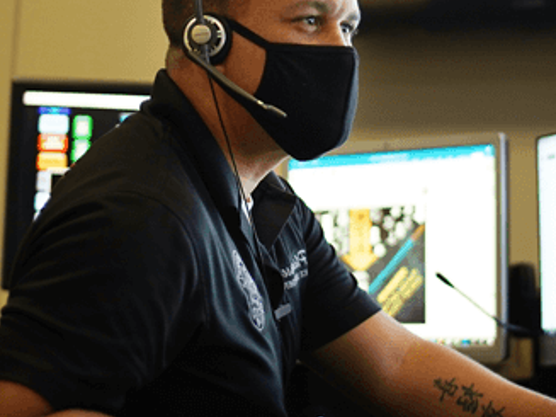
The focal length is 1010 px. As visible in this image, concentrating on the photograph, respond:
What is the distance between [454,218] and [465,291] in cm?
13

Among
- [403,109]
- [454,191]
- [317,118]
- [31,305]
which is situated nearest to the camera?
[31,305]

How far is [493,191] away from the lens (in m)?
1.68

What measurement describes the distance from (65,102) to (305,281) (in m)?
0.79

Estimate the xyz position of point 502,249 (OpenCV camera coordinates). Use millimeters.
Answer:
(370, 67, 1649)

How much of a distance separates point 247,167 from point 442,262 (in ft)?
1.71

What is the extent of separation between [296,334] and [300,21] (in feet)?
1.29

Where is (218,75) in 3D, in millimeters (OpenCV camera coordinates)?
(-72, -162, 1233)

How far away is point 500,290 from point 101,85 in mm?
834

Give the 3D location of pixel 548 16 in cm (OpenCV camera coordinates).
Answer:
(52, -37, 191)

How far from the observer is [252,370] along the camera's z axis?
1.05 m

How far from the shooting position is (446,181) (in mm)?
1713

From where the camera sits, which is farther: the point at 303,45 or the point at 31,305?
the point at 303,45

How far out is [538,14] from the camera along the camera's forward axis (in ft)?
6.28

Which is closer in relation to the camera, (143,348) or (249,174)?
(143,348)

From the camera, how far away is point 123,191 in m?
0.97

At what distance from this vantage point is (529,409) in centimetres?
118

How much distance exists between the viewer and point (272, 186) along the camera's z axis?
1.36 meters

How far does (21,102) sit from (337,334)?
0.88 metres

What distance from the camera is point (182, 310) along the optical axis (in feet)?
3.19

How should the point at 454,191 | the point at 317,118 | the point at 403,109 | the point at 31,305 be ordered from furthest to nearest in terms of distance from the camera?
the point at 403,109
the point at 454,191
the point at 317,118
the point at 31,305

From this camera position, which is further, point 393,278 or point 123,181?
point 393,278

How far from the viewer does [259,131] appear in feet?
4.16
